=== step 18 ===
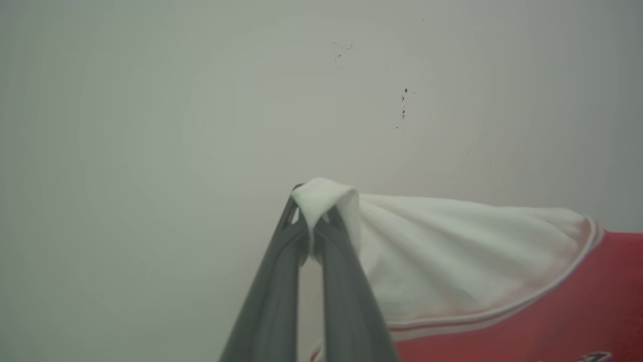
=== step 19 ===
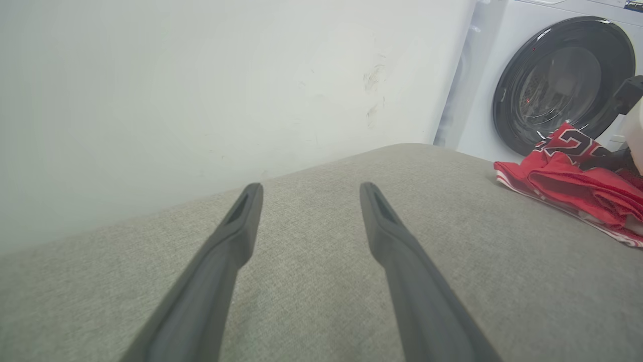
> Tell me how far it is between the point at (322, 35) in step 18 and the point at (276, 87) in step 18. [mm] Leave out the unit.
110
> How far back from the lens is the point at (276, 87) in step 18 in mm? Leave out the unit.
392
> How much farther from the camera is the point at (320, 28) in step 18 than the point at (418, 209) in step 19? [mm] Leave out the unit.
128
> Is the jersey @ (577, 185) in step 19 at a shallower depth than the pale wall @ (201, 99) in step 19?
Yes
